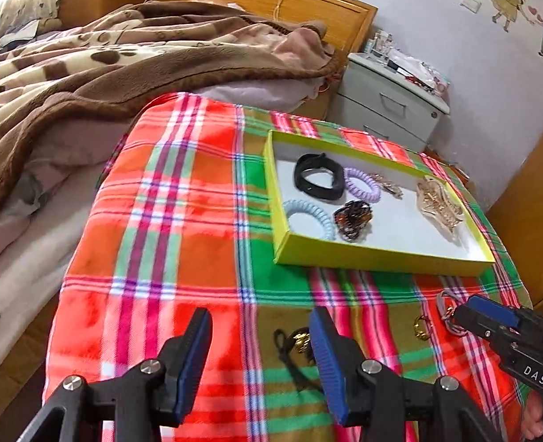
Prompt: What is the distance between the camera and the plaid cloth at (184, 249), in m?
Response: Roughly 0.185 m from the viewpoint.

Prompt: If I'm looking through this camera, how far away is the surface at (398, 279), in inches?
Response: Close to 8.9 in.

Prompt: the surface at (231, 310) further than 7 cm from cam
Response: Yes

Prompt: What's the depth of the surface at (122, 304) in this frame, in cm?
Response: 14.3 cm.

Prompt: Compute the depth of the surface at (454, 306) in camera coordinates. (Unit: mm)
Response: It's roughly 220 mm from the lens.

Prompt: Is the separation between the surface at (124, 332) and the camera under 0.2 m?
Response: Yes

